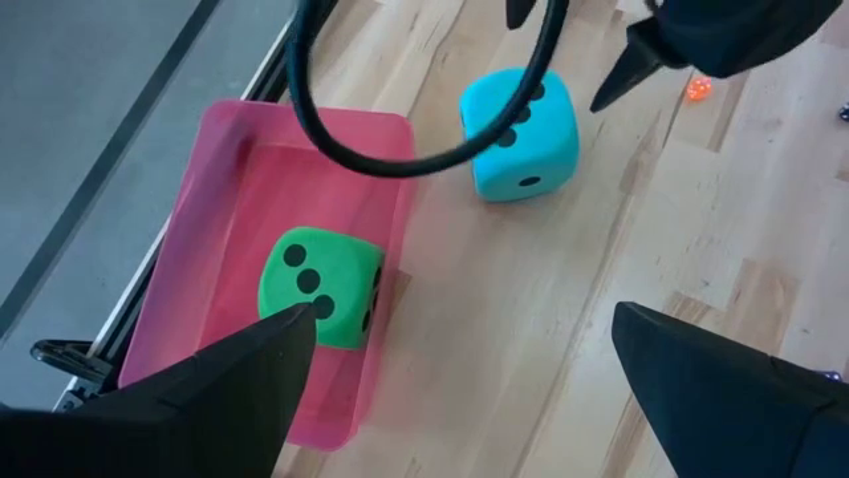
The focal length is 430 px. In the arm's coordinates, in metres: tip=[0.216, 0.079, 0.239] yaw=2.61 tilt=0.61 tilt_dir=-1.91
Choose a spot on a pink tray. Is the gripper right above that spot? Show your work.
Pink tray: pixel (239, 173)
Where the gripper would land: (483, 342)
Error right in the image ≈ -0.231 m
Error up in the image ≈ 0.160 m
Image right, in the arm's axes = (cos(yaw), sin(yaw)) = (cos(2.61), sin(2.61)) = (-0.862, 0.507)
Image up, in the arm's axes = (-sin(yaw), cos(yaw)) = (-0.507, -0.862)
Move = error right * image right + error up * image up = -0.231 * (-0.862, 0.507) + 0.160 * (-0.507, -0.862) = (0.118, -0.255) m
New position = tip + move = (0.216, 0.079) + (0.118, -0.255) = (0.334, -0.176) m
Distance to move = sqrt(0.118^2 + (-0.255)^2) = 0.281 m
Lined up (within 0.02 m)? 0.281 >= 0.02, so no
